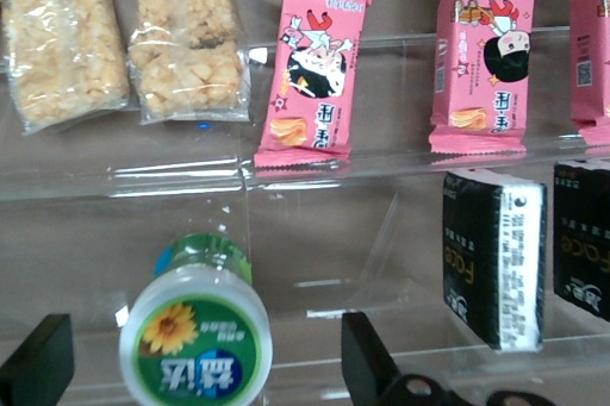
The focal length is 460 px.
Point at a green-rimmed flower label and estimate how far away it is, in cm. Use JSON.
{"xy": [197, 343], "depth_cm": 16.3}
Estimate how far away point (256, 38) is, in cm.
32.7
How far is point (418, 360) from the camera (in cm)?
33.8
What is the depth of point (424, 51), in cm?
33.2
